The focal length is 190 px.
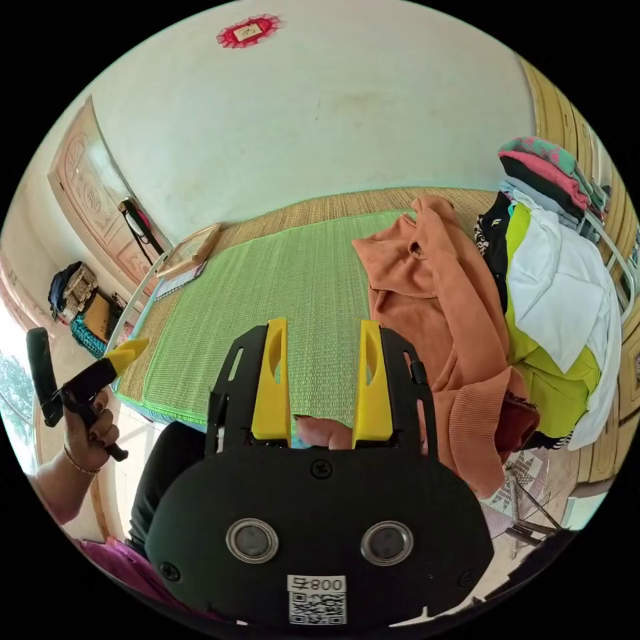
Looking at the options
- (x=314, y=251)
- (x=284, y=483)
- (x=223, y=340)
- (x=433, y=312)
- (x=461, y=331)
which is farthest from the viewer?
(x=314, y=251)

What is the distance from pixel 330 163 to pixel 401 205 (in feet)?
1.312

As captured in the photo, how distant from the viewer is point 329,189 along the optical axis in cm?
80.4

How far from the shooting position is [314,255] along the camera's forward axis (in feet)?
1.879

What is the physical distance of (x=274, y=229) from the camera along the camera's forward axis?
0.754 meters

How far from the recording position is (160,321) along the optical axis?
2.125ft

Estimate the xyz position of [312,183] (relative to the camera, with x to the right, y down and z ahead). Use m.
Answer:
(-0.054, -0.708, 0.775)

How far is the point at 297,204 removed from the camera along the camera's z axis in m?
0.849

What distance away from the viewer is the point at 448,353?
318 mm

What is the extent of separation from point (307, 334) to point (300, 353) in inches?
1.85

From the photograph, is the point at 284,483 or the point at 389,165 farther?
the point at 389,165

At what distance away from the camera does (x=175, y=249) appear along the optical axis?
91.2 cm

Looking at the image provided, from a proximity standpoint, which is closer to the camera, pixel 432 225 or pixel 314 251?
pixel 432 225

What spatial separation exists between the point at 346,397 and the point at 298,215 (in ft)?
2.602

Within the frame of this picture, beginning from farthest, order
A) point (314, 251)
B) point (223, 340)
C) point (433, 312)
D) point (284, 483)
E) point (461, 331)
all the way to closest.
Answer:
point (314, 251)
point (223, 340)
point (433, 312)
point (461, 331)
point (284, 483)

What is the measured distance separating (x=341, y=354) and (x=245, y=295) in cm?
36.7

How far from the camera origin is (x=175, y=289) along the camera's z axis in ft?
2.417

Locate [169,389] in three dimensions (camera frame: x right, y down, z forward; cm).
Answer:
(-47.8, 20.0, 44.2)

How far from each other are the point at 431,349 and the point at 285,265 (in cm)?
48.8

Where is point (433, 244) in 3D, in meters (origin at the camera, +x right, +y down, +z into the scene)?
(0.260, -0.188, 0.369)

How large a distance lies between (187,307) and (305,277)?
501 millimetres

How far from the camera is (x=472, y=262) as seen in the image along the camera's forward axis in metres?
0.336
